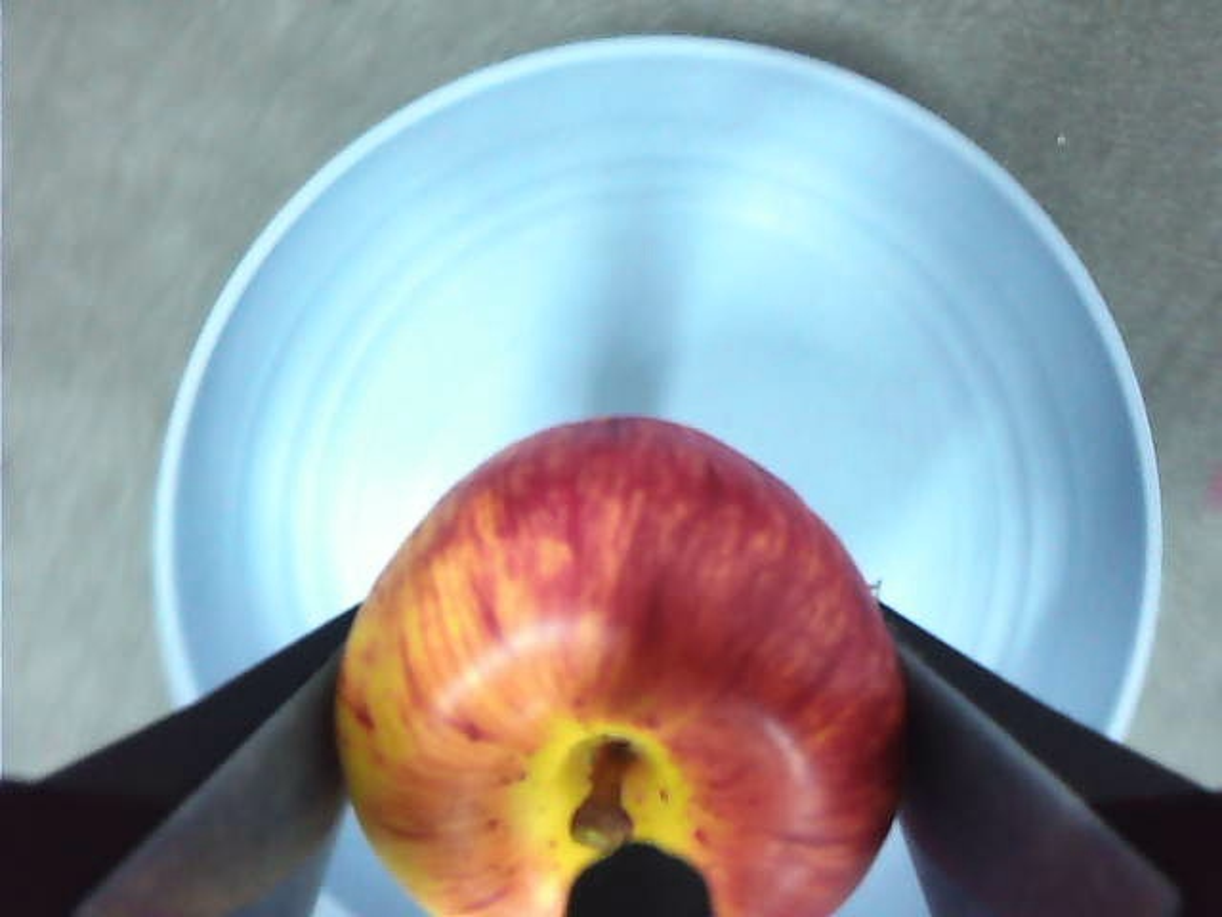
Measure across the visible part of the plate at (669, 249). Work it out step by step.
Physical size ≈ 18.8 cm
Opposite edges: (190, 364), (1141, 395)
Size in pixels = √((1141 − 190)² + (395 − 364)²) = 952 px
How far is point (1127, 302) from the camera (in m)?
0.20
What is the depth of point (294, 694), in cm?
9.7
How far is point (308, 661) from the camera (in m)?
0.10
